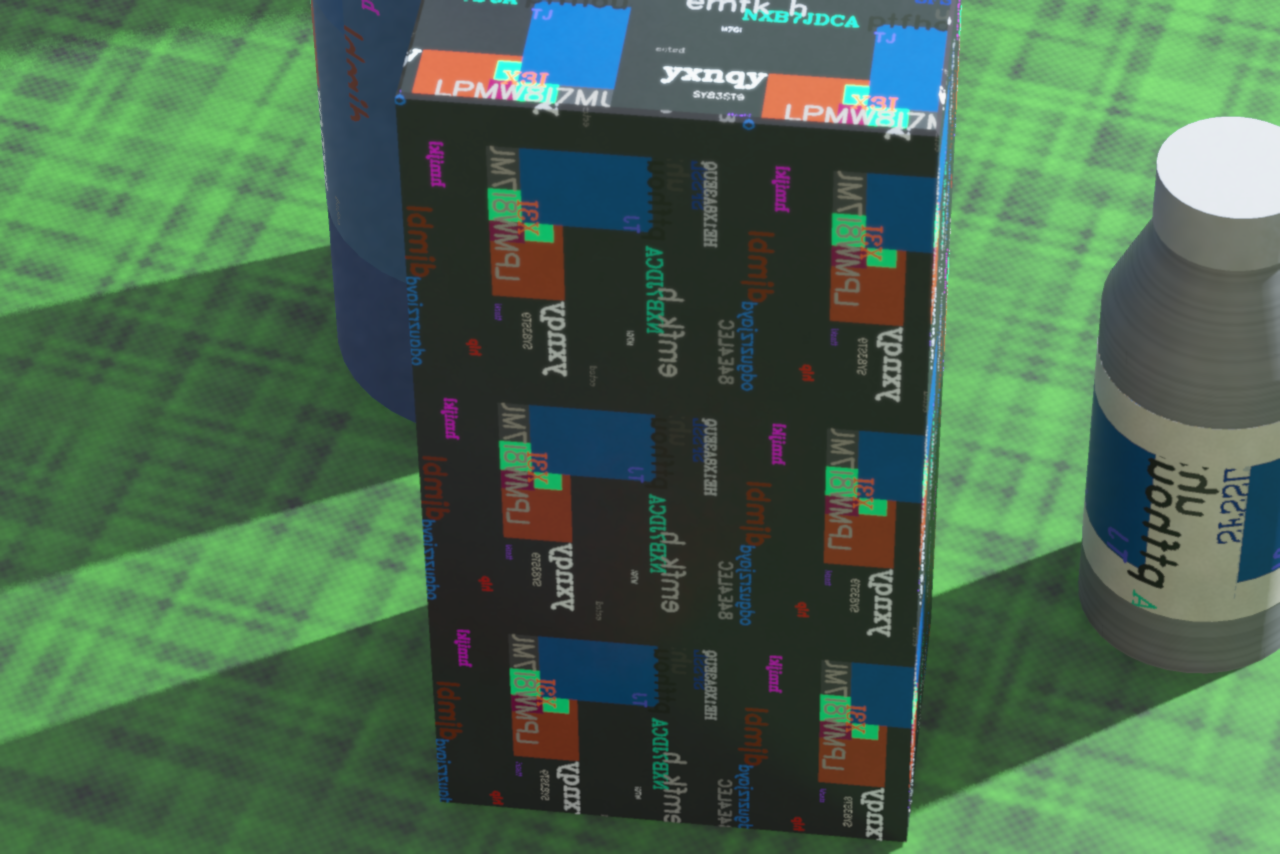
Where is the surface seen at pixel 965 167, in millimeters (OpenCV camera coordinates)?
(75, -60, 991)

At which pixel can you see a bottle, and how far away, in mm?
(1191, 413), 826 mm

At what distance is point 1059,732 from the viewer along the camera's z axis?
86.2 cm

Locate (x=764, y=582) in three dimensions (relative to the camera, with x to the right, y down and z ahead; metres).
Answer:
(0.023, 0.029, 0.796)

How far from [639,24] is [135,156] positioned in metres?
0.282

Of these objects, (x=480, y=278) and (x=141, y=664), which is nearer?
(x=480, y=278)

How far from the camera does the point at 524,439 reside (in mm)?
779

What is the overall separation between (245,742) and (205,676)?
0.068 ft

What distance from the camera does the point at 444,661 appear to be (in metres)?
0.821

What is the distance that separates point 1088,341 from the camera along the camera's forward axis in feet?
3.107

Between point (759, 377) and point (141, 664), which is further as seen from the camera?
point (141, 664)

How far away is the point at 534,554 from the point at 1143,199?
0.787 feet

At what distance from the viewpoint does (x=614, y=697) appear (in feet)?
2.697

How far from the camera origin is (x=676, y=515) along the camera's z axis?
78.7 centimetres

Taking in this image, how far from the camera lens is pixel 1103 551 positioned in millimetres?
866

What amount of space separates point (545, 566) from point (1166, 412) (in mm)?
125

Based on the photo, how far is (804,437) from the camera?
0.770 meters

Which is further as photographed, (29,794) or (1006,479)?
(1006,479)
